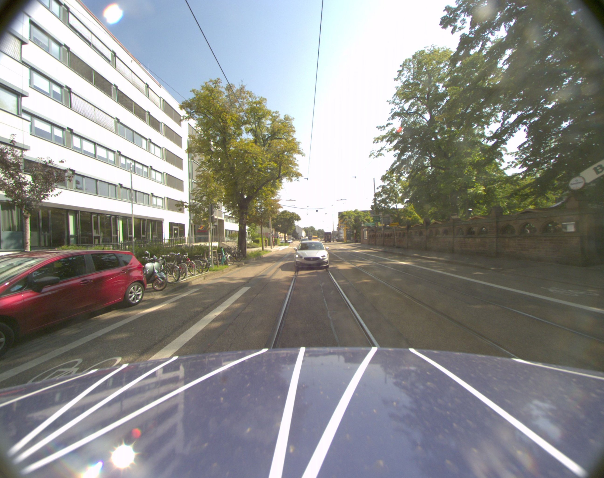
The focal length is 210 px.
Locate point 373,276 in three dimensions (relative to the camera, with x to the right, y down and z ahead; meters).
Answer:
(2.90, 1.45, 8.69)

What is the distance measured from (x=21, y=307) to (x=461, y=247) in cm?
1895

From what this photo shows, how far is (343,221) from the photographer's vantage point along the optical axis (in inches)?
2142

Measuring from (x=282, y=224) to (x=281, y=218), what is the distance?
2262mm

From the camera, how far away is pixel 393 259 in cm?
1534

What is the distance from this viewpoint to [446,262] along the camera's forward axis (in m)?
12.1

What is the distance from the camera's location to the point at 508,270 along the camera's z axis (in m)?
8.98

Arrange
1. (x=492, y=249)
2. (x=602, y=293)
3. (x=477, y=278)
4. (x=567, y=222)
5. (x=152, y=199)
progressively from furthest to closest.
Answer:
1. (x=152, y=199)
2. (x=492, y=249)
3. (x=567, y=222)
4. (x=477, y=278)
5. (x=602, y=293)

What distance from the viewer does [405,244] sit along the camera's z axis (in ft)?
75.1

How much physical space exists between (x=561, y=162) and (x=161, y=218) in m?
34.1

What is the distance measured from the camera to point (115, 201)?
1938 cm

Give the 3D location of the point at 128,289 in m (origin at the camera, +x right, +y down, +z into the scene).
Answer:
(-4.38, 1.19, 5.33)

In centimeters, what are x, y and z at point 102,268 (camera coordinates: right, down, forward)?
(-518, 69, 547)

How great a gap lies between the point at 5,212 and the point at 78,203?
5.25 m

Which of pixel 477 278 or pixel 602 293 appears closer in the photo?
pixel 602 293

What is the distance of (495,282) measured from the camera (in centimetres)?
738

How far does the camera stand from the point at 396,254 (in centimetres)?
1919

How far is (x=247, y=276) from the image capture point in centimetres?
1002

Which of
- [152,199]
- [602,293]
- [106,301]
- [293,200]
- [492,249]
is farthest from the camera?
[293,200]

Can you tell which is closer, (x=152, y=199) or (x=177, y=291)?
(x=177, y=291)

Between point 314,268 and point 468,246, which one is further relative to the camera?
point 468,246

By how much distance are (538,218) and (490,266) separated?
2.84 m

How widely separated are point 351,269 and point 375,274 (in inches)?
63.1
